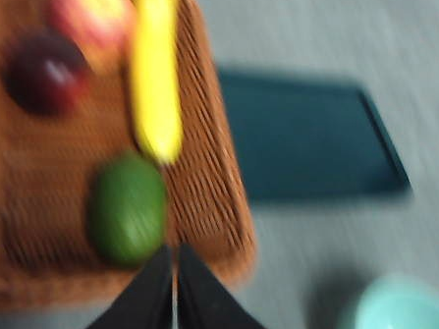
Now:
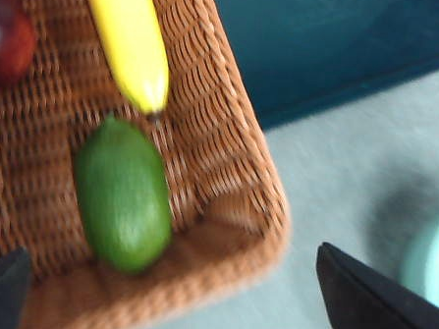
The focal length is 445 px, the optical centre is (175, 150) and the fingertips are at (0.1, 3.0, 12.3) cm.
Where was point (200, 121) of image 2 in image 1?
[195, 178]
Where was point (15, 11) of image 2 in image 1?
[81, 63]
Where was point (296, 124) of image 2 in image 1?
[264, 219]
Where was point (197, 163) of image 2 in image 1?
[185, 209]
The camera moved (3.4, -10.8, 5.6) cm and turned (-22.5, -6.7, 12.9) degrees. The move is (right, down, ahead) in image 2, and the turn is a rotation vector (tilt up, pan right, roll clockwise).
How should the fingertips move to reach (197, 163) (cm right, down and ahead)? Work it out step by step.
In image 1: (185, 209)
Lens distortion: small
With the camera's turn undone = (185, 209) rotated by (22.5, 6.7, -12.9) degrees = (232, 22)
Disparity in y = 22 - 163 = -141 px
Pixels from centre = 22 - 150 = -128 px
Depth = (focal length * move down - pixels from centre * move ahead) / disparity = (445 * (-10.8) - (-128) * 5.6) / (-141) = (-4806 - (-716.8)) / (-141) = -4089.2 / (-141) = 29.0 cm
Right of the camera = (x - centre x) * depth / focal length = (197 - 175) * 29.0 / 445 = 1.4 cm
Down from the camera = (y - centre y) * depth / focal length = (163 - 150) * 29.0 / 445 = 0.8 cm
Offset = (right, down, depth) - fingertips = (1.4, 0.8, 29.0) - (0.1, 3.0, 12.3) = (1.3, -2.2, 16.7) cm
Would closing now pinch that exact spot? no
